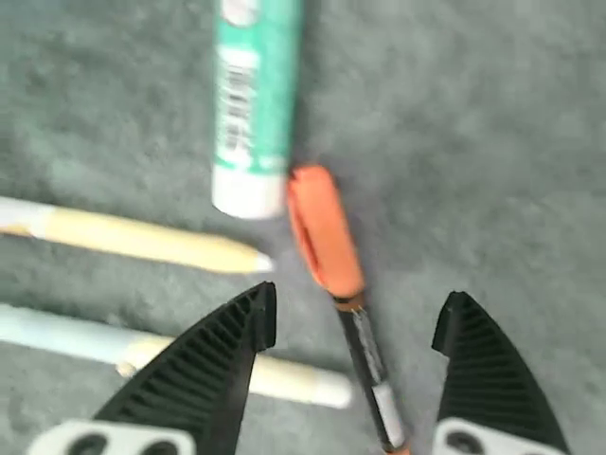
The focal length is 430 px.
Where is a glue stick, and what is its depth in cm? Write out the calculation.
Position in the image: (258, 30)
Opposite edges: (216, 108), (292, 109)
Apparent span = sqrt((292 - 216)^2 + (109 - 108)^2) = 76 px
Actual span ≈ 2.0 cm
Depth = focal length * actual span / apparent span = 430 * 2.0 / 76 = 11.3 cm
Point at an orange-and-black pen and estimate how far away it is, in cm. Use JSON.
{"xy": [318, 220], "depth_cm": 12.7}
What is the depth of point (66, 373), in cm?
15.8
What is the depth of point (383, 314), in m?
0.152
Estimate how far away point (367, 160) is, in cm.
13.3
